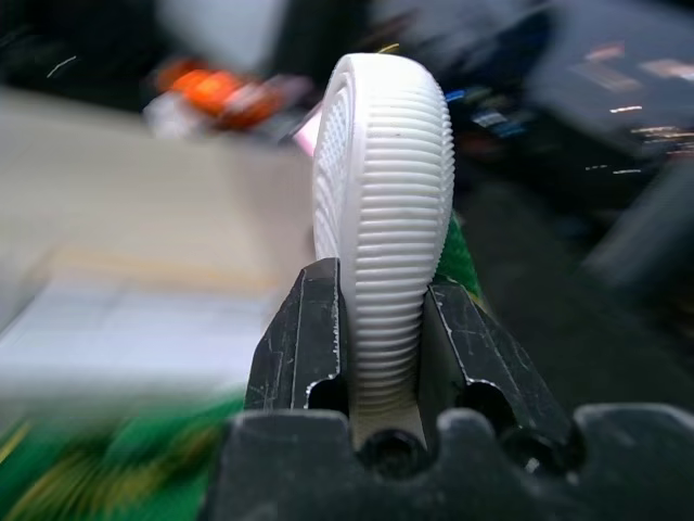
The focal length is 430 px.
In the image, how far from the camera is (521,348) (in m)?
0.068

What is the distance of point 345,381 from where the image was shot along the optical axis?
0.203 feet

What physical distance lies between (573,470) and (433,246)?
0.127ft

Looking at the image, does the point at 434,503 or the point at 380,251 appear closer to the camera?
the point at 434,503

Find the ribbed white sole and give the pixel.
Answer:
(386,205)

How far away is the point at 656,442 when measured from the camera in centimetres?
5.4

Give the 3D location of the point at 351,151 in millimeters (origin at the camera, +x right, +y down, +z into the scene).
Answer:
(2, -18, 72)

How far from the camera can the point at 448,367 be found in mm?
67

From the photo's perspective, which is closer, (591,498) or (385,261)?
(591,498)

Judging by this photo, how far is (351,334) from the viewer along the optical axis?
76 mm

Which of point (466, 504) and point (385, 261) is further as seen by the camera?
point (385, 261)

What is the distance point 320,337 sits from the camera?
0.214 ft

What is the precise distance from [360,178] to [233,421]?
4.2cm

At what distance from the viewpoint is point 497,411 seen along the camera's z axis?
6.3 cm

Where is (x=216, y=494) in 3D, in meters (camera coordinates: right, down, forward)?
(-0.015, 0.027, 0.049)

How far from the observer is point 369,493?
0.051 meters
